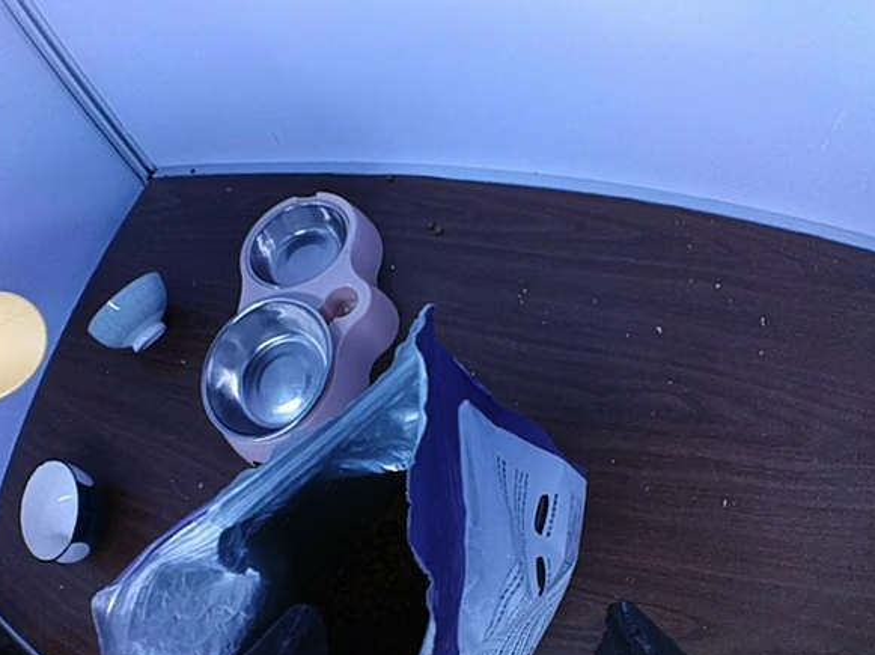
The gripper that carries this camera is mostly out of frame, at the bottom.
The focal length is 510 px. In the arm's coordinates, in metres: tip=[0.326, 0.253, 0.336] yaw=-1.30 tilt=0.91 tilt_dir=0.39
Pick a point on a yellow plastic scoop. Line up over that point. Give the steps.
Yellow plastic scoop: at (9, 312)
Going straight down, the gripper lands at: (525, 611)
Error right in the picture ≈ -0.211 m
Error up in the picture ≈ 0.108 m
Picture right, in the arm's axes = (cos(yaw), sin(yaw)) = (cos(-1.30), sin(-1.30)) = (0.267, -0.964)
Picture up, in the arm's axes = (-sin(yaw), cos(yaw)) = (0.964, 0.267)
Move = error right × picture right + error up × picture up = -0.211 × (0.267, -0.964) + 0.108 × (0.964, 0.267) = (0.048, 0.232) m
Goal = tip + move = (0.326, 0.253) + (0.048, 0.232) = (0.374, 0.485) m
Length of the move = √(0.048² + 0.232²) = 0.237 m
Lined up already (within 0.02 m)? 0.237 ≥ 0.02, so no
